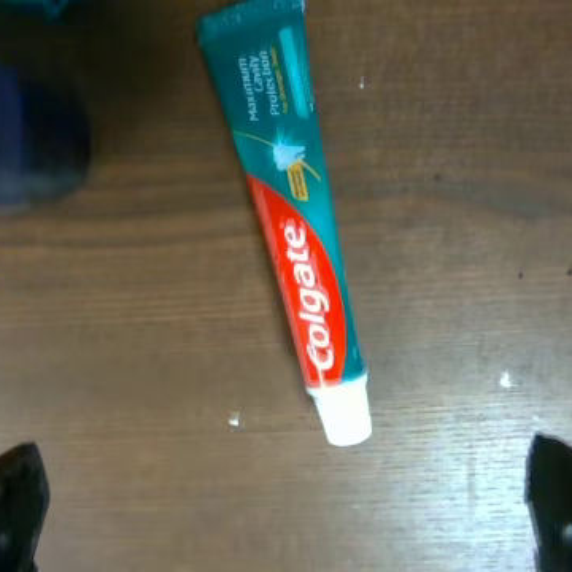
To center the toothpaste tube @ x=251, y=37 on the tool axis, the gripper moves 0.005 m to the left and 0.075 m up.
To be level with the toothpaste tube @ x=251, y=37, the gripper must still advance 0.103 m.
